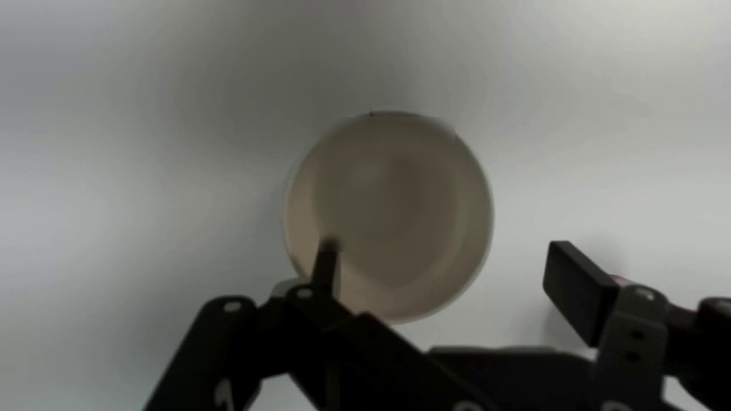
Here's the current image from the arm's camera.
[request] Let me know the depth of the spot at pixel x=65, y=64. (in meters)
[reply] The depth is 0.28 meters.
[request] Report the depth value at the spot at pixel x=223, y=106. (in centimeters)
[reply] The depth is 29 centimeters.
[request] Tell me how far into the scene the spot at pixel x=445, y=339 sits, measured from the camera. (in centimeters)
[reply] Maybe 31 centimeters.
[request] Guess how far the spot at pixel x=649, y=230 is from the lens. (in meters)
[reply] 0.30 meters.
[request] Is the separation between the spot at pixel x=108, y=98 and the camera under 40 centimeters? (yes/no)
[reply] yes
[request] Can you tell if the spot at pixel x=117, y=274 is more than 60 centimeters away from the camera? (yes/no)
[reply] no
